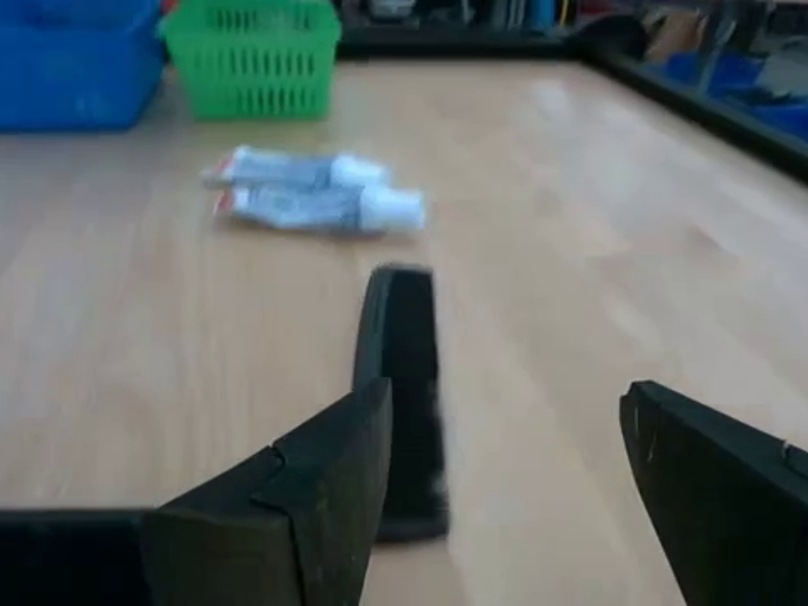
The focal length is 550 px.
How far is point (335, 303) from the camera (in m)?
0.223
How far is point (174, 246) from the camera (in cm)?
24.7
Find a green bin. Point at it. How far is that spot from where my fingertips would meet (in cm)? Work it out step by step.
Where the fingertips would meet: at (507, 400), depth ≈ 10.9 cm
Green bin: at (253, 47), depth ≈ 35.3 cm
Forward = object depth - fingertip depth = 35.3 - 10.9 = 24.4 cm
Right of the fingertips ≈ -14.1 cm
Down from the fingertips ≈ -18.6 cm
Distance = √(forward² + right² + down²) = √(24.4² + (-14.1)² + (-18.6)²) = 33.8 cm
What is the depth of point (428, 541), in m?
0.145
